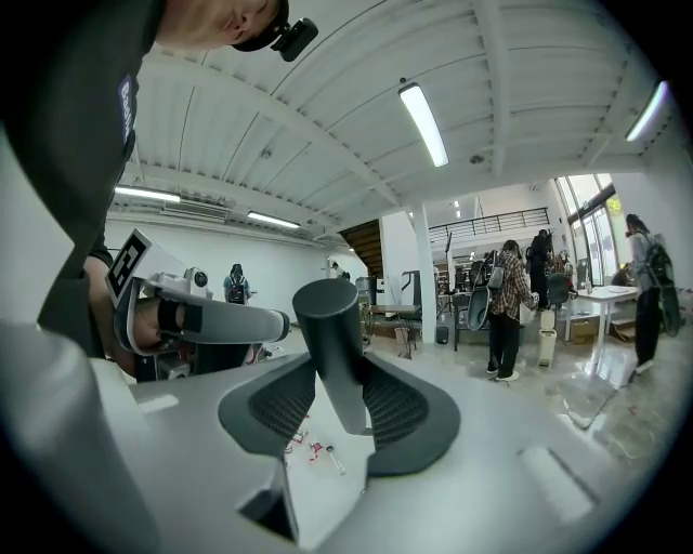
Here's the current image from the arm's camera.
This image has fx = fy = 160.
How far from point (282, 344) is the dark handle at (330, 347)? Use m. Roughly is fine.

Going straight from the dark handle at (330, 347) to point (282, 344) covers 3.7 meters.

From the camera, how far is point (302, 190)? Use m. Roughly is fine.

The camera is separated from point (302, 190) by 2.9 meters.

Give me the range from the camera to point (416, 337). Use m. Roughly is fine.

From the lens, point (416, 337) is about 3.0 meters away.

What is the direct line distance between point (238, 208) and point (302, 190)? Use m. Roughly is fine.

Measured in 3D, the distance from point (238, 208) to point (302, 190) is 1.5 meters.

